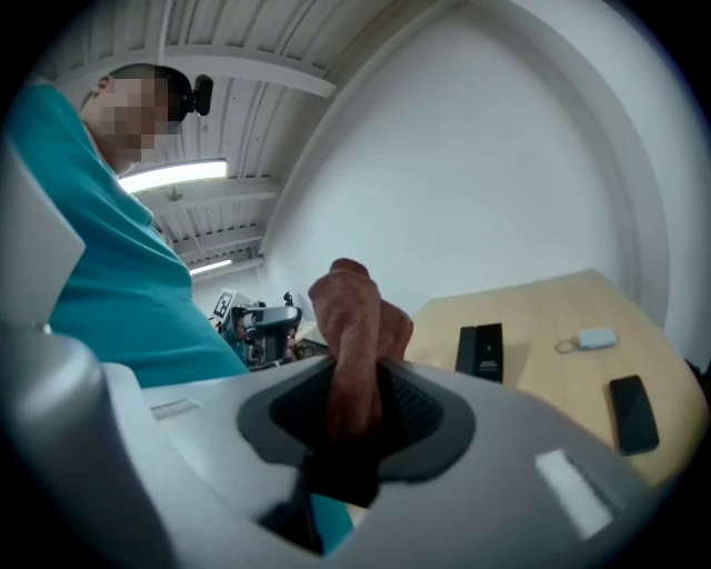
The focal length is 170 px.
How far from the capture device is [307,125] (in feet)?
4.53

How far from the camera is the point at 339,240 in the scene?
1713 millimetres

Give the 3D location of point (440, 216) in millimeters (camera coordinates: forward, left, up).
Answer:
(921, -514, 375)

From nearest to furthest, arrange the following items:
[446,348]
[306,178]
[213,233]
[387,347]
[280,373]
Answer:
[280,373] → [387,347] → [446,348] → [306,178] → [213,233]

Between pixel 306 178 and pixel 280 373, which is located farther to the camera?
pixel 306 178

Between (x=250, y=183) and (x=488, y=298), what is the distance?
2883mm

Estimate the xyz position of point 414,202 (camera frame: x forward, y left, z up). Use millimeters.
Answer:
(1016, -389, 495)

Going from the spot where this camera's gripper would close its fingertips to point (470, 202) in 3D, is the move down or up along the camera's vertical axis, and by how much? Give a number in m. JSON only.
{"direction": "up", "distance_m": 0.465}

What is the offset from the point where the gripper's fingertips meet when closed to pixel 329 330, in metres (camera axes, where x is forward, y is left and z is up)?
(0.002, 0.011, 0.018)

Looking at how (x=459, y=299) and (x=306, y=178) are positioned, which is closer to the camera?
(x=459, y=299)

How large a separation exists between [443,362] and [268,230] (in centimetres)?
354.0

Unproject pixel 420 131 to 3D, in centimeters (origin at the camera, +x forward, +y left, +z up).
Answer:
(81.1, -40.4, 91.5)

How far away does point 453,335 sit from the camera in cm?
57.0

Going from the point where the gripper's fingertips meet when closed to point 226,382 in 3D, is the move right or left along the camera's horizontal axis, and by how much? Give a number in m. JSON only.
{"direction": "left", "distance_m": 0.053}

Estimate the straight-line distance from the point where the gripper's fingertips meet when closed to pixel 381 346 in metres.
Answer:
0.03

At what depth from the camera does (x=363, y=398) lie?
3.32 inches

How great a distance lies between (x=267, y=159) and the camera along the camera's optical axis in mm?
1831

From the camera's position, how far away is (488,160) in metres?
0.62

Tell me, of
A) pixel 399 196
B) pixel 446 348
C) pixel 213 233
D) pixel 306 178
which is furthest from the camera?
pixel 213 233

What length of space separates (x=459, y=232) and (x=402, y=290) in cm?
60.9

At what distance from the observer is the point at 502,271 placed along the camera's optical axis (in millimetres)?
733

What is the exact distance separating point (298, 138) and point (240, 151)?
0.74m

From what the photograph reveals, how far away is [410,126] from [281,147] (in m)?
1.73

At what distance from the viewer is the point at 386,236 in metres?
1.27

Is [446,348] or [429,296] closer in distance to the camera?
[446,348]

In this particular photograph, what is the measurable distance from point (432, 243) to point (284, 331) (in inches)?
39.94

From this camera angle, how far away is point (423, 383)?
0.07m
